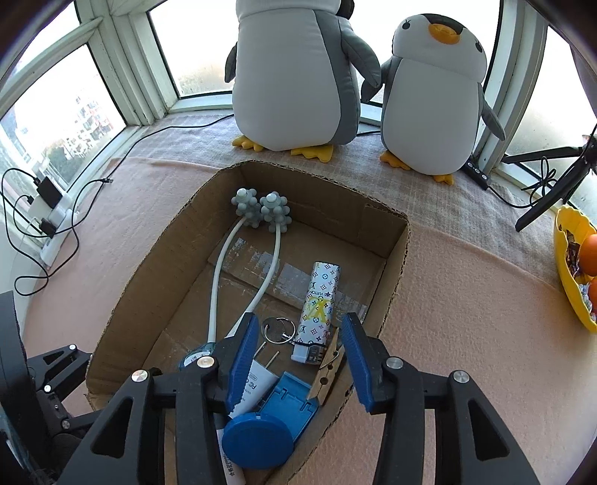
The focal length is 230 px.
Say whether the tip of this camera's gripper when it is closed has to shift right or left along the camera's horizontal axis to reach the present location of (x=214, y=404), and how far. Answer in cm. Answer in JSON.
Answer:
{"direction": "left", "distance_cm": 3.0}

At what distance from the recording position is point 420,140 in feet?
0.693

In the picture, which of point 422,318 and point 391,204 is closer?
point 422,318

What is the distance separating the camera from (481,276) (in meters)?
0.187

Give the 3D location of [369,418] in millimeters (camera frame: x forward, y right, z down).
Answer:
(145, 55, 125)

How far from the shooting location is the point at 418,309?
0.596ft

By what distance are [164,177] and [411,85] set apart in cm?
35.4

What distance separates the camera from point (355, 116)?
0.242 meters

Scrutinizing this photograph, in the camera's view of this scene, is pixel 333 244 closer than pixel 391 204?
Yes

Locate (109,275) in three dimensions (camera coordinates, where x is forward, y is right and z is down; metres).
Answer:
(0.226, -0.250, 0.020)

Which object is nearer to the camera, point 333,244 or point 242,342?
point 242,342

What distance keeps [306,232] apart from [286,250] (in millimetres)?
26

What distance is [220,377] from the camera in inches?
2.79

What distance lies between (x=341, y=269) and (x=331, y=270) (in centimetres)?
1.9

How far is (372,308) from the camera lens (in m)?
0.165

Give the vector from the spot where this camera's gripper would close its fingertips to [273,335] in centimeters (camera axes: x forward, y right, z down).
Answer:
(4.8, -2.2, 2.4)

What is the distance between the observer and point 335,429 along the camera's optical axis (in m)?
0.144

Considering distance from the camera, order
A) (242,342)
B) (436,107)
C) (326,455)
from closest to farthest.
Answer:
(242,342)
(326,455)
(436,107)

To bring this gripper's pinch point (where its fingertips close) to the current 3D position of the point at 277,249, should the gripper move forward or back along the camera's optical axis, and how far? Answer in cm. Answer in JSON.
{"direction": "forward", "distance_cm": 6.3}

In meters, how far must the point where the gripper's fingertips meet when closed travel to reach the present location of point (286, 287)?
0.067

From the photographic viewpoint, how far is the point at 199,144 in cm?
32.9

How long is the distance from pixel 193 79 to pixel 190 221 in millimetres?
443

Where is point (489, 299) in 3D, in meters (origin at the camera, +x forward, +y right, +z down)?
(0.175, 0.194, 0.041)

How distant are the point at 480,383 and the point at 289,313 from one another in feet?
0.633

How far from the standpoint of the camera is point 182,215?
0.173 metres

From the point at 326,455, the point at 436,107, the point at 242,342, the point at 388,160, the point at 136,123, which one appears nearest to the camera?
the point at 242,342

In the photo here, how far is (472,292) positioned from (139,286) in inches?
11.92
